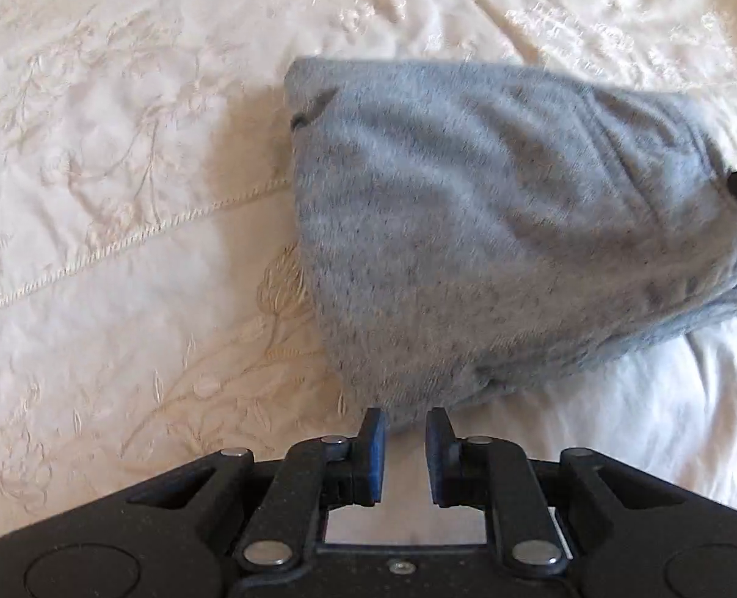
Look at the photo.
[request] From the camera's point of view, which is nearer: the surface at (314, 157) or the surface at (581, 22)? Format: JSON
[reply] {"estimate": "surface at (314, 157)"}
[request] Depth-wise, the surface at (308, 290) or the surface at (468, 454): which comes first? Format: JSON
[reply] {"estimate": "surface at (468, 454)"}
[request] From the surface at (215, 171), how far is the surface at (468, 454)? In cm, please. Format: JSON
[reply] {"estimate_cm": 23.6}
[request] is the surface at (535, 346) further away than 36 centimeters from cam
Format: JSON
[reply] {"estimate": false}
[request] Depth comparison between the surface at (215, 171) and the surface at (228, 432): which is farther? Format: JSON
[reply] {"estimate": "surface at (215, 171)"}
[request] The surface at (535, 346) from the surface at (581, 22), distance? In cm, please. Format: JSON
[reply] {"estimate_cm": 37.0}
